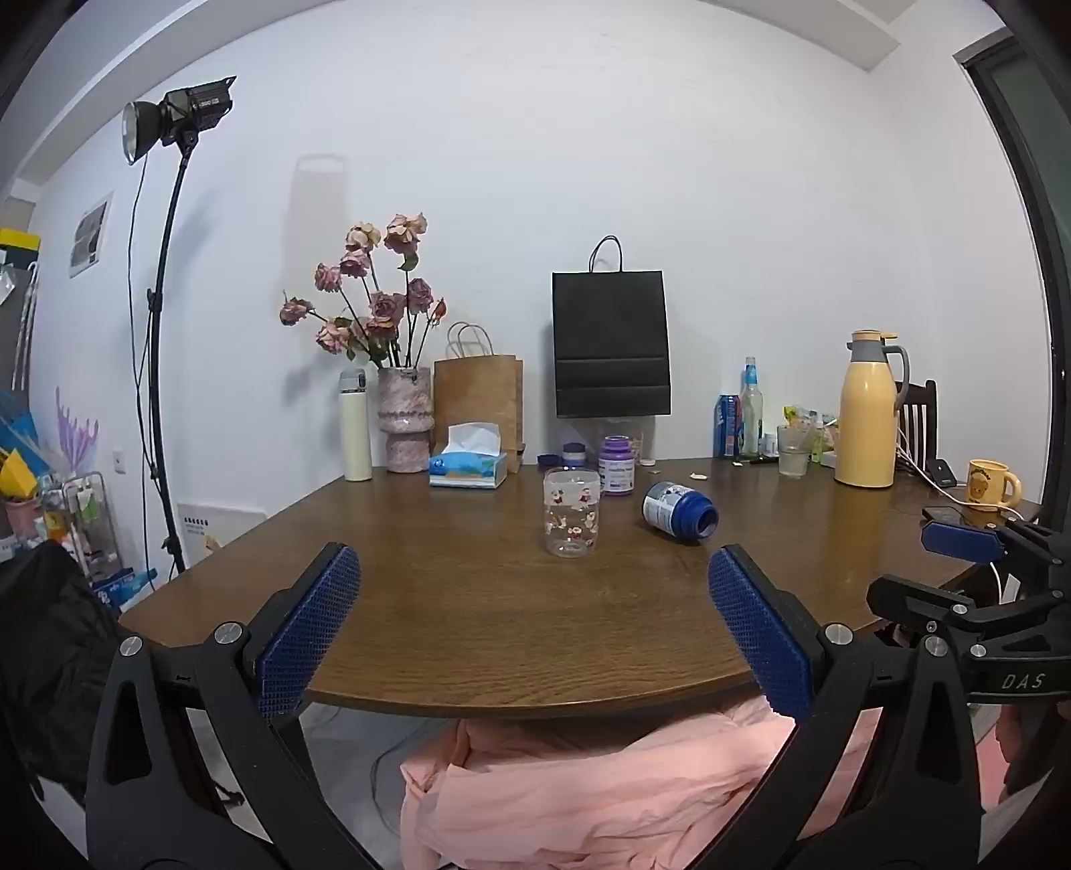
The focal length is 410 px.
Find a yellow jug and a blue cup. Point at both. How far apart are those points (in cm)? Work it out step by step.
Yellow jug: pixel (869, 412), depth ~ 59.7 cm
Blue cup: pixel (680, 516), depth ~ 45.9 cm
Gap in the image plane ~ 49.1 cm
Depth gap = 59.7 - 45.9 = 13.8 cm
Distance = sqrt(gap in the image plane**2 + depth gap**2) = sqrt(49.1**2 + 13.8**2) = 51.0 cm
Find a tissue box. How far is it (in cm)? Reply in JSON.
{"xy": [469, 466], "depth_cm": 75.4}
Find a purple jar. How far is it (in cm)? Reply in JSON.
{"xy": [618, 466], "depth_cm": 68.9}
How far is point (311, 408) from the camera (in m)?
0.98
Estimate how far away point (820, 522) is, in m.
0.48
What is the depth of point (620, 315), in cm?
85.7
